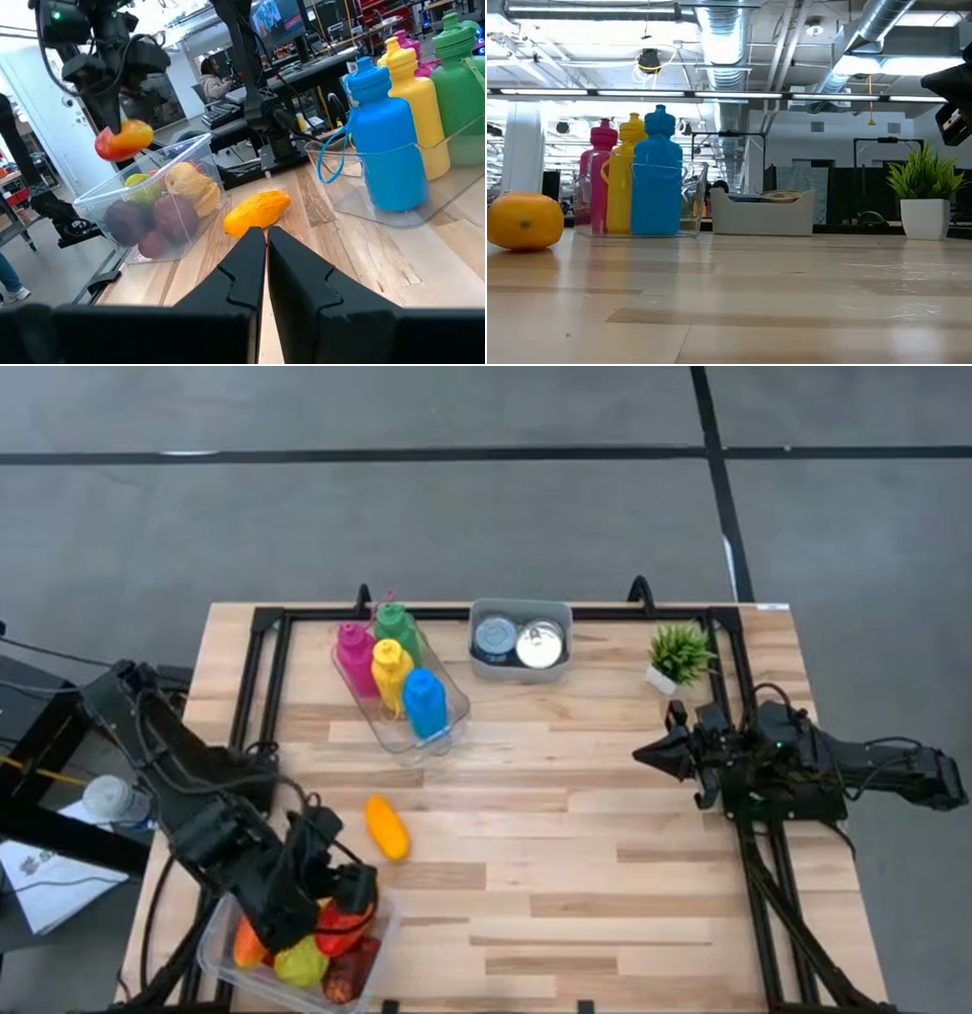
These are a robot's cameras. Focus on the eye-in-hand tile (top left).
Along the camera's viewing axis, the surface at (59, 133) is 394.3 centimetres out.
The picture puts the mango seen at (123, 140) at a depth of 50.3 centimetres.
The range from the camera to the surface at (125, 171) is 68.6 centimetres.
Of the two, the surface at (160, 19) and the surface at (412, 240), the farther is the surface at (160, 19).
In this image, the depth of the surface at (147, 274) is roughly 54.1 centimetres.
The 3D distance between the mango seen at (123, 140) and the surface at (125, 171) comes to 19.8 centimetres.
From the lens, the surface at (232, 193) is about 74.6 centimetres away.
